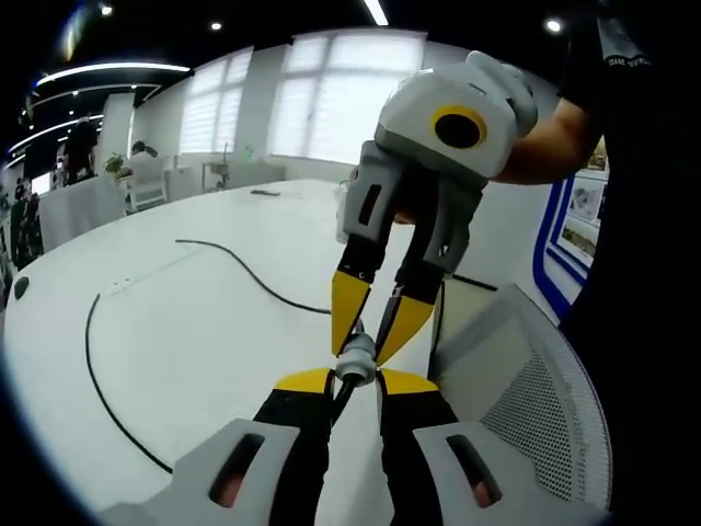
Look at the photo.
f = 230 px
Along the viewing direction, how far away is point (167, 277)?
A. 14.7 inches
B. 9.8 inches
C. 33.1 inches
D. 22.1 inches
A.
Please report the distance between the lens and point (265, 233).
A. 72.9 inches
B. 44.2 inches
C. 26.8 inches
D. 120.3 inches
C.
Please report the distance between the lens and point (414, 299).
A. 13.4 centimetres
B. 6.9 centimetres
A.
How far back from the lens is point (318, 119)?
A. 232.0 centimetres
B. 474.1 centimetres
A.
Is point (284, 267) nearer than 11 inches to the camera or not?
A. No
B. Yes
A.
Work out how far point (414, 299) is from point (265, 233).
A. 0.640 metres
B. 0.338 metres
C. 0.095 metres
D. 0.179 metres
A.
